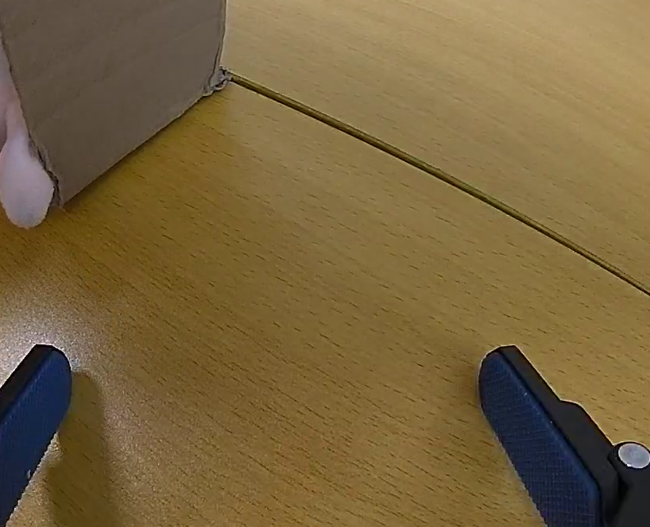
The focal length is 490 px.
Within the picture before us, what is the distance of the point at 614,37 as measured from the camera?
0.677 ft

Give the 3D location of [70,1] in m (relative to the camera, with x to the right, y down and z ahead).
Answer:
(-0.055, -0.056, 0.084)

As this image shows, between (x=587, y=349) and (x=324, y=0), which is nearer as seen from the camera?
(x=587, y=349)

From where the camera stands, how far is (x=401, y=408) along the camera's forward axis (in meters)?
0.108

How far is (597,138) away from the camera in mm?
161

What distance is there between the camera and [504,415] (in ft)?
0.321

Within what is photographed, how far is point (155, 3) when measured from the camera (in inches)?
4.15

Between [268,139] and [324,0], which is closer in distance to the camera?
[268,139]

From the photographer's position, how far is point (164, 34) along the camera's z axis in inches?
4.57

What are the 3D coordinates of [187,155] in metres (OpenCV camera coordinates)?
(-0.042, -0.033, 0.142)

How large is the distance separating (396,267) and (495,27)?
5.53 inches

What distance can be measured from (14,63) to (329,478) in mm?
113

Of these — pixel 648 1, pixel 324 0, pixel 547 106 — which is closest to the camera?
pixel 547 106

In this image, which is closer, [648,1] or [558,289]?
[558,289]

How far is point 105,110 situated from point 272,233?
0.057 m

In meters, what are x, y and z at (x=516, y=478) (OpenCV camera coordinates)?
(0.046, 0.052, 0.100)

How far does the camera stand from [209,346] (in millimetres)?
112

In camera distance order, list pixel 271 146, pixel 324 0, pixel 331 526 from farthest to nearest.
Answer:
pixel 324 0 → pixel 271 146 → pixel 331 526

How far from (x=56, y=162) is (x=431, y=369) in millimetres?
109

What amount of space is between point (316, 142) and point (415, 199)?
0.036m

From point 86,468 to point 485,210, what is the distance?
12.7 cm

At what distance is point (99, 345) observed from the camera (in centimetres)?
10.9

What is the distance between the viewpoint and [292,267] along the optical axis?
0.125m
